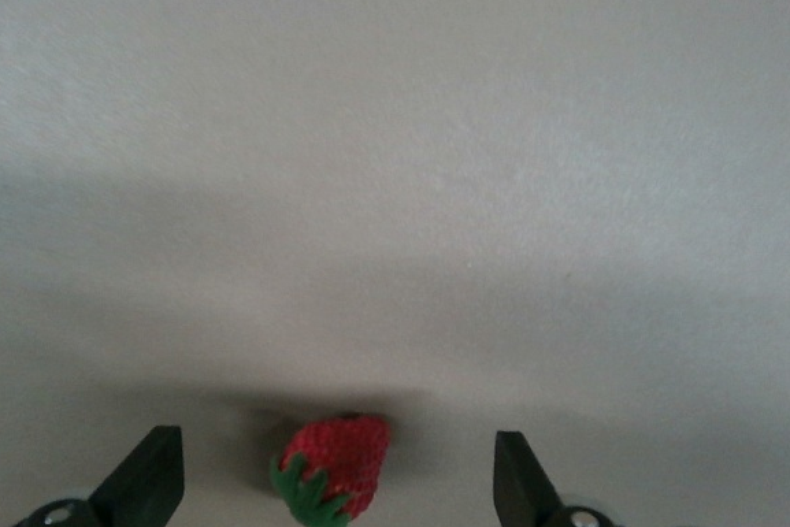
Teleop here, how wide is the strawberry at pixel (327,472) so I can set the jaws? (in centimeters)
3.9
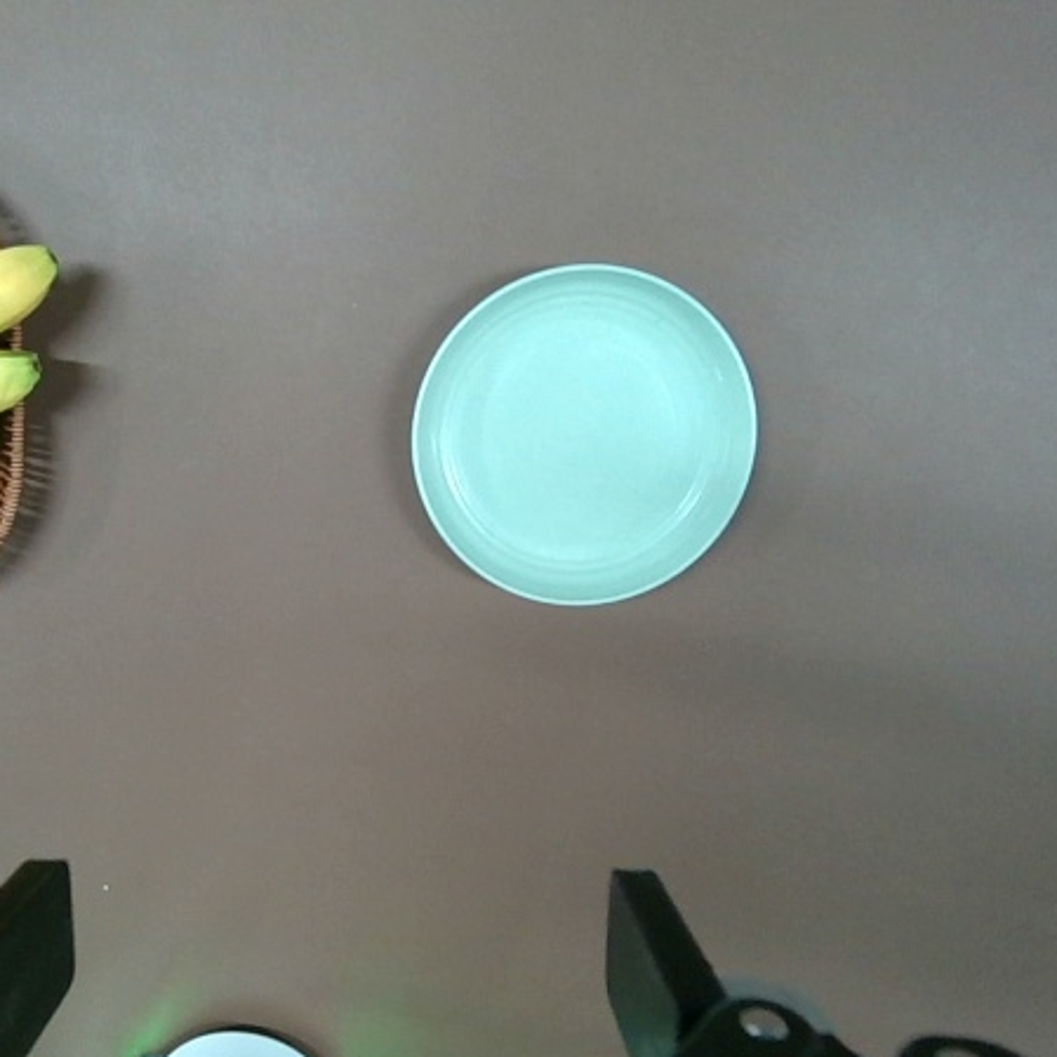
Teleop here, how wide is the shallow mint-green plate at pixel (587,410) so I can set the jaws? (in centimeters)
20.1
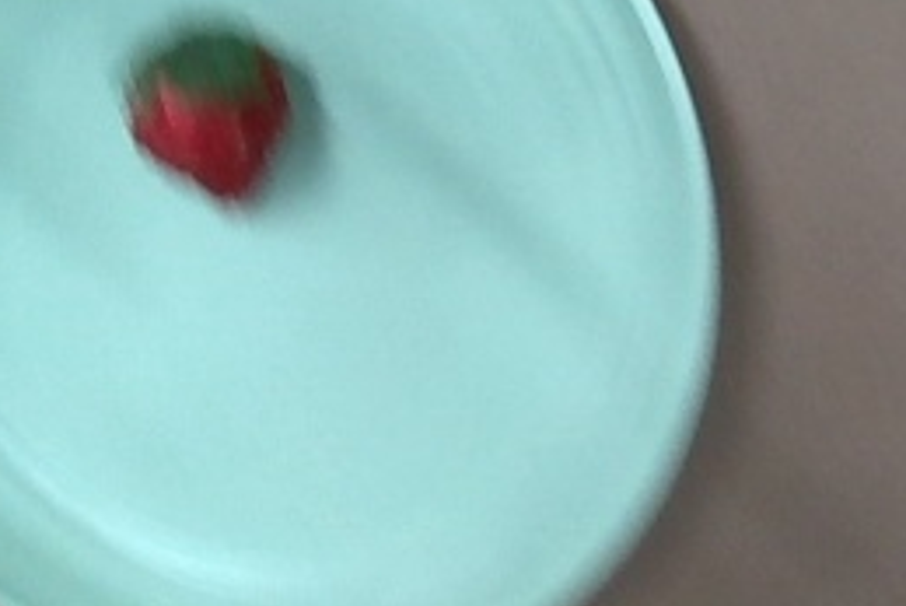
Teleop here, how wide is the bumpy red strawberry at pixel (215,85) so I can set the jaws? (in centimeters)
2.9
